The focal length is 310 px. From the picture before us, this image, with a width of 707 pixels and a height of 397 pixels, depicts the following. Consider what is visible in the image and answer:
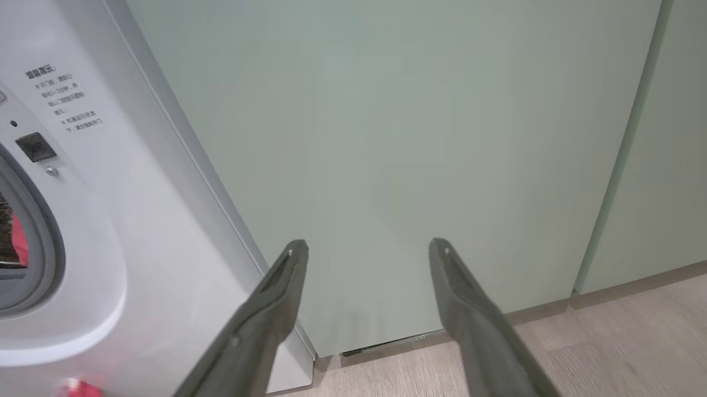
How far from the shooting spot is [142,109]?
0.257 metres

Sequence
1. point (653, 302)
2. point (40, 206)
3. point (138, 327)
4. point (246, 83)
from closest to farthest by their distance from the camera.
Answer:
point (246, 83) < point (40, 206) < point (138, 327) < point (653, 302)

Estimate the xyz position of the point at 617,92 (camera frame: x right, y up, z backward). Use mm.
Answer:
(265, 108, -295)

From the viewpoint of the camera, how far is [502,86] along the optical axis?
0.281 metres

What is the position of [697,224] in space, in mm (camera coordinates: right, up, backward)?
(522, -36, -414)

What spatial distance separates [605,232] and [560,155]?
0.172 meters

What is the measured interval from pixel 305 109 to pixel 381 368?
48.3 cm

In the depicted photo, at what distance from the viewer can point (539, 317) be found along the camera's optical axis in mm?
549

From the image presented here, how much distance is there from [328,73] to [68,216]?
11.83 inches

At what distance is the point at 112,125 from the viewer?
0.823ft

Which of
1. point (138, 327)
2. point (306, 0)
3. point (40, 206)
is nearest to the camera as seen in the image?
point (306, 0)

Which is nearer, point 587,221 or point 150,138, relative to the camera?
point 150,138

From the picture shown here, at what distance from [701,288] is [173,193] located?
0.885 meters

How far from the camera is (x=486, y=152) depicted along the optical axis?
316 mm

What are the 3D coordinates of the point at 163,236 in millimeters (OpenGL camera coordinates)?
(-191, -39, -312)

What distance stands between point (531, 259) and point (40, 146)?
564 millimetres

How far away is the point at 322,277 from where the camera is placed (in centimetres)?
38.5

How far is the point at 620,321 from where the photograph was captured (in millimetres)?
505

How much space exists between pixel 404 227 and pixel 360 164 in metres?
0.099

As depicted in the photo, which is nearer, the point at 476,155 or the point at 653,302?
the point at 476,155

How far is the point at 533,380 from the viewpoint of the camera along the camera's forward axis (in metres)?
0.057

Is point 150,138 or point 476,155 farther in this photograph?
point 476,155

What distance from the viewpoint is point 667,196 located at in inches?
14.89
